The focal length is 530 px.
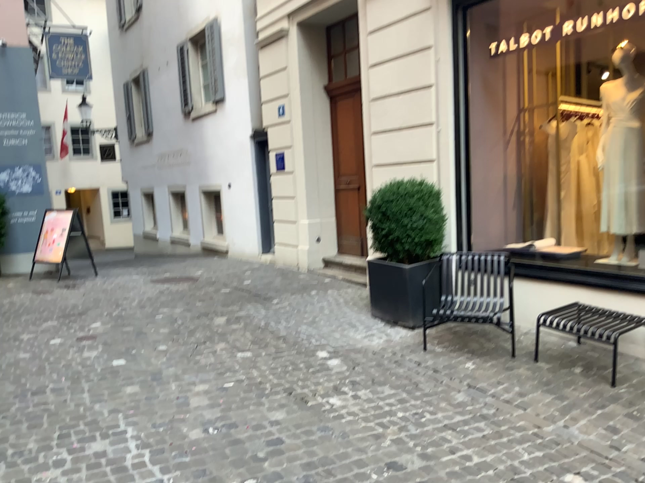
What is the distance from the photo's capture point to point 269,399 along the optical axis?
12.1 feet

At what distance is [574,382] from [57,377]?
387 cm

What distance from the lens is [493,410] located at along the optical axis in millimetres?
3562

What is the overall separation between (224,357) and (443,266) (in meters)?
2.13

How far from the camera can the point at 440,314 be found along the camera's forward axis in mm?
4930

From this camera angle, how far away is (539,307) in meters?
4.95

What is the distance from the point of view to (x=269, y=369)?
4.31 m

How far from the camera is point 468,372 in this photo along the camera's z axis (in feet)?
13.9

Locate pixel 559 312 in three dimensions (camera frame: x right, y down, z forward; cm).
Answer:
(203, 59, 449)

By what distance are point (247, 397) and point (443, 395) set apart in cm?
139

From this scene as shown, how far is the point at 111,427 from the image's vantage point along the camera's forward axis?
125 inches

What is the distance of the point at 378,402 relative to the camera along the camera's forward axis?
368 centimetres

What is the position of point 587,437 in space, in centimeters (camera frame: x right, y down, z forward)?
(161, 117, 318)

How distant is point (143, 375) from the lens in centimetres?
412

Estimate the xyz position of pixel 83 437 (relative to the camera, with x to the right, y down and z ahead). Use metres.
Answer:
(-1.33, 1.12, 3.05)
